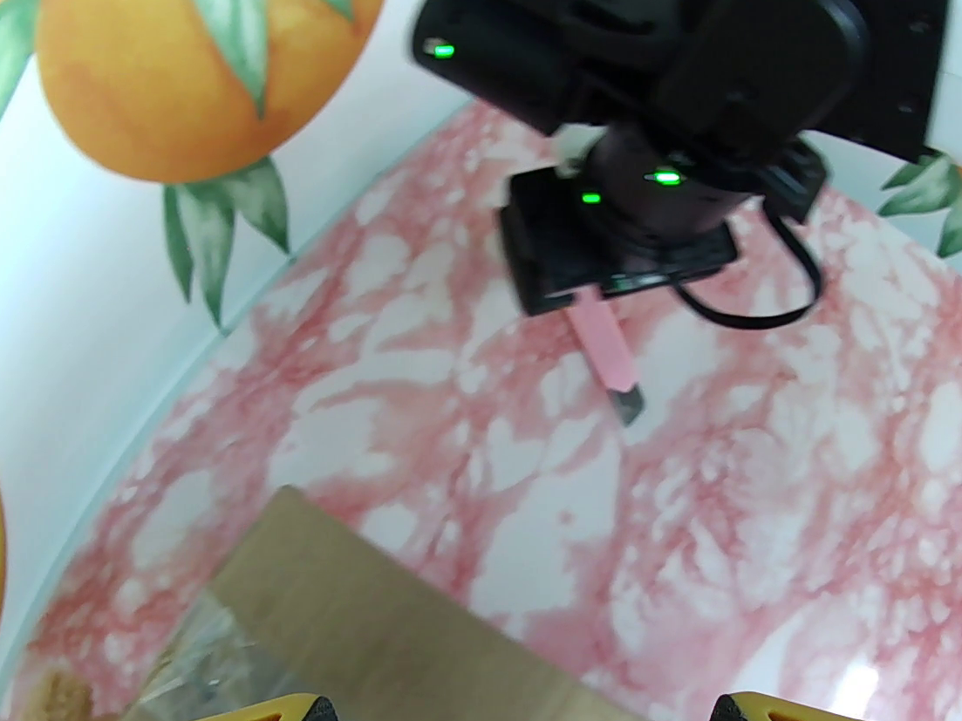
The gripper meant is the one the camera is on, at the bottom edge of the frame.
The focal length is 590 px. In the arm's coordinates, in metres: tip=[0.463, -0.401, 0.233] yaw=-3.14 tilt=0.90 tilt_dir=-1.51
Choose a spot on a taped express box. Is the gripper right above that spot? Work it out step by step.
Taped express box: at (433, 669)
Spot straight below the gripper: (504, 700)
Gap right in the picture ≈ -0.019 m
Gap up in the picture ≈ 0.009 m
Picture right, in the arm's axes = (cos(yaw), sin(yaw)) = (cos(-3.14), sin(-3.14)) = (-1.000, -0.002)
Picture up, in the arm's axes = (-sin(yaw), cos(yaw)) = (0.002, -1.000)
Move = gap right · picture right + gap up · picture up = -0.019 · (-1.000, -0.002) + 0.009 · (0.002, -1.000) = (0.019, -0.009) m
Goal = tip + move = (0.463, -0.401) + (0.019, -0.009) = (0.482, -0.410) m
Distance to move = √(0.019² + (-0.009)²) = 0.021 m
Lined up (within 0.02 m)? 0.021 ≥ 0.02, so no
